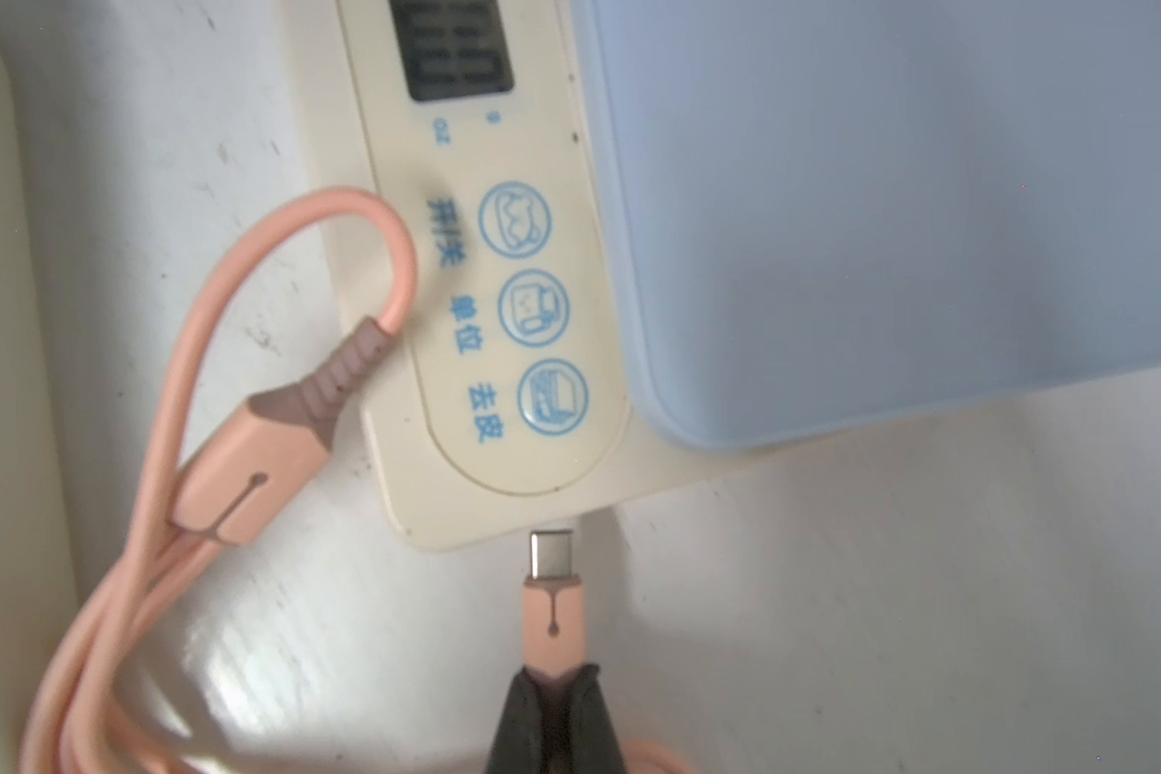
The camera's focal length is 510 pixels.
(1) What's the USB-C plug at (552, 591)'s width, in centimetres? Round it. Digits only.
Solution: 1
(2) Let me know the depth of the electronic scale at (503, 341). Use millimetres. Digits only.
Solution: 93
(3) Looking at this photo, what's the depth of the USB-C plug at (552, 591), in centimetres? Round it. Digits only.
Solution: 8
